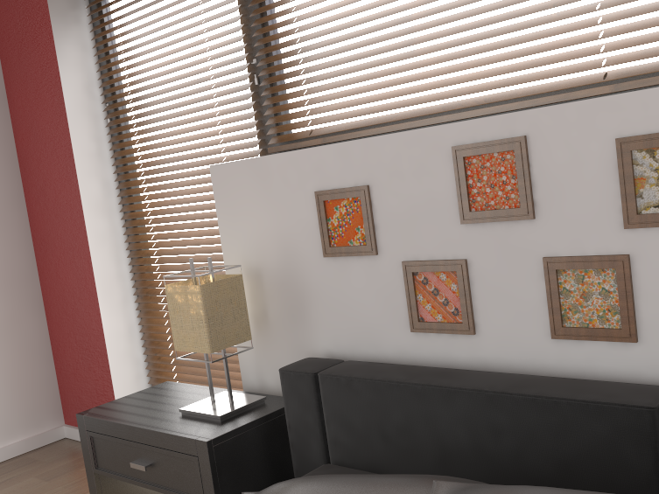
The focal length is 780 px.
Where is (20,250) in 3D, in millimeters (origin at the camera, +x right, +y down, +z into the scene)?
(-1488, 17, 3658)

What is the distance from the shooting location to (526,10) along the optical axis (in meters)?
2.12

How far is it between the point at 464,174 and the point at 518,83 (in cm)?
36

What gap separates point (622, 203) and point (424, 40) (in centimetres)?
85

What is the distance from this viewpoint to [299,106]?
2.68 metres

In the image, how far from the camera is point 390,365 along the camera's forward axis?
2158 millimetres

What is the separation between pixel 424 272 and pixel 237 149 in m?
1.08

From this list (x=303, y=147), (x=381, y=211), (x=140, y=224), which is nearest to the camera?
(x=381, y=211)

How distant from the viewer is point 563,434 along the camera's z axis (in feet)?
5.69

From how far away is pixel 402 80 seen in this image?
2407 mm

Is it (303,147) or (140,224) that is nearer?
(303,147)

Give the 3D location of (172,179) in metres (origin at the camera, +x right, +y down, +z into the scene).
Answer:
(-0.65, -0.28, 3.19)

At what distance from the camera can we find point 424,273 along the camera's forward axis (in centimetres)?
213

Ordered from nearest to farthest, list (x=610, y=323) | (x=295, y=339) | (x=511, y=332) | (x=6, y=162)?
1. (x=610, y=323)
2. (x=511, y=332)
3. (x=295, y=339)
4. (x=6, y=162)

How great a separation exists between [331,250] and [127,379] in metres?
1.62

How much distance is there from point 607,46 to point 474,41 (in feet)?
1.21

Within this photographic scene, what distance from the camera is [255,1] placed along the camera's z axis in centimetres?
274

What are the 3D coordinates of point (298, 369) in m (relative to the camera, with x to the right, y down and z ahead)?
(-0.09, 0.36, 2.25)

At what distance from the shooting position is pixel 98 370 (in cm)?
350

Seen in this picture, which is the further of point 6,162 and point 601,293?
point 6,162

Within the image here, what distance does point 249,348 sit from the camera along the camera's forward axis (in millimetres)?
2435

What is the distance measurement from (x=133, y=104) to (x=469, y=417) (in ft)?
7.20
